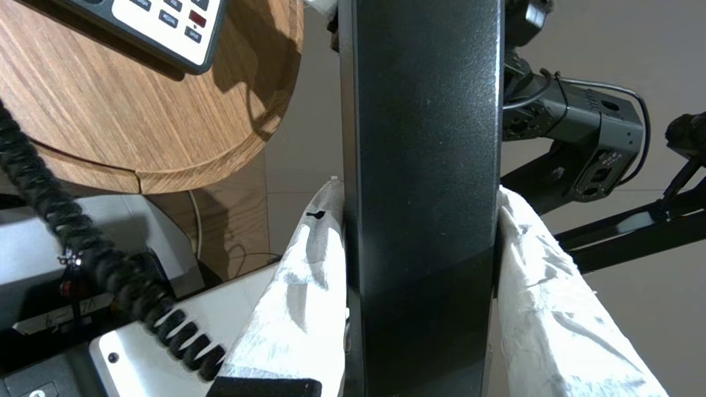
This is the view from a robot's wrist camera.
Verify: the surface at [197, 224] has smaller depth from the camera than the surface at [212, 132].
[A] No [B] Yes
[A]

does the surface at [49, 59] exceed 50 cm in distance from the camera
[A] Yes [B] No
[B]

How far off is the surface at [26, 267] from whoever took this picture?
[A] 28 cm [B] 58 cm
[B]

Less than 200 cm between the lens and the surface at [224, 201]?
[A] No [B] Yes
[B]

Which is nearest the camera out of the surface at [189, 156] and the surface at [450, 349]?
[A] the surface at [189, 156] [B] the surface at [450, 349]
[B]

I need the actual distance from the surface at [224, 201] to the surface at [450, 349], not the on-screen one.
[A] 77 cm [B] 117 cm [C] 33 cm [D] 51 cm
[B]

